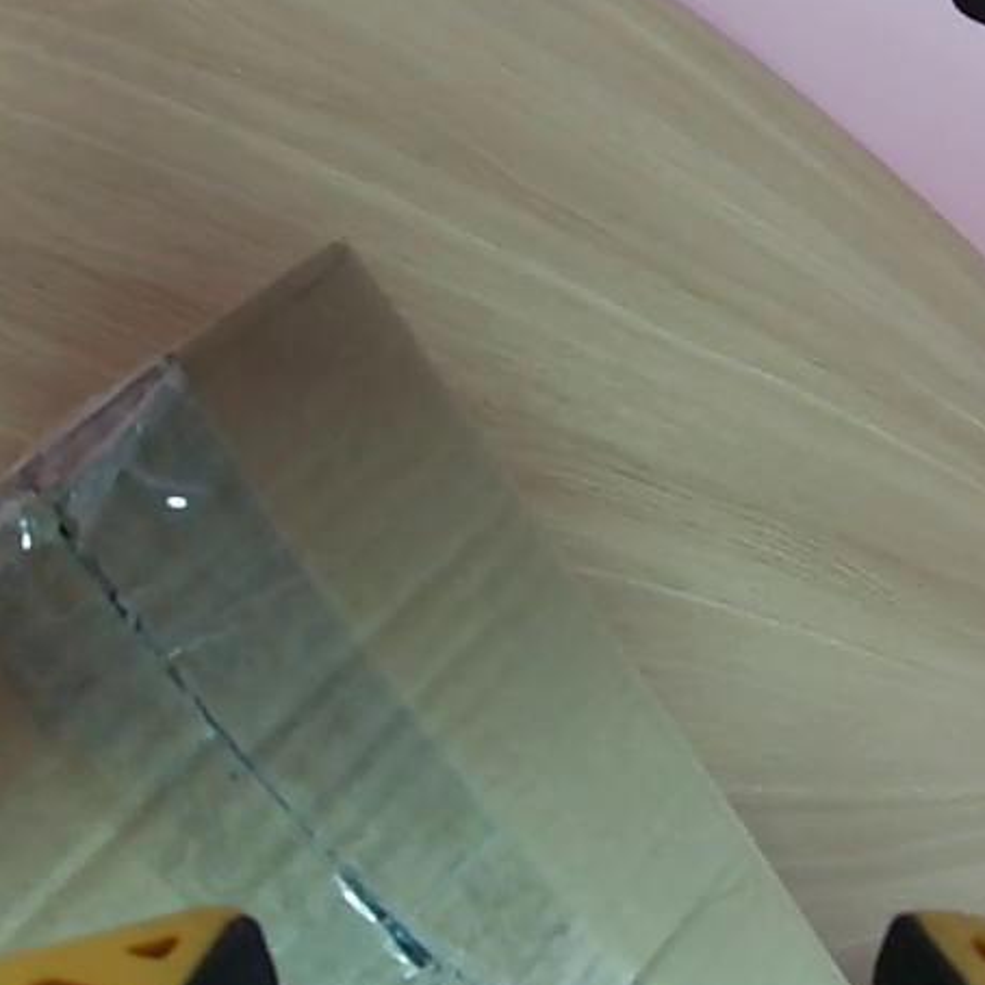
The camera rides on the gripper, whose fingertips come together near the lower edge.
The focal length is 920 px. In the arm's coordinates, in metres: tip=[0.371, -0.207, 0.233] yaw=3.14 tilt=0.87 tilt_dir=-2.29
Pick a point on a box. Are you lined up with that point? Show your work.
Box: pixel (337, 706)
Where the gripper would land if it went straight down: (350, 853)
Offset right in the picture ≈ -0.002 m
Offset up in the picture ≈ 0.024 m
Picture right, in the arm's axes = (cos(yaw), sin(yaw)) = (cos(3.14), sin(3.14)) = (-1.000, 0.002)
Picture up, in the arm's axes = (-sin(yaw), cos(yaw)) = (-0.002, -1.000)
Move = offset right × picture right + offset up × picture up = -0.002 × (-1.000, 0.002) + 0.024 × (-0.002, -1.000) = (0.002, -0.024) m
Goal = tip + move = (0.371, -0.207) + (0.002, -0.024) = (0.373, -0.231) m
Distance to move = √(0.002² + (-0.024)²) = 0.024 m
Lined up (within 0.02 m)? 0.024 ≥ 0.02, so no
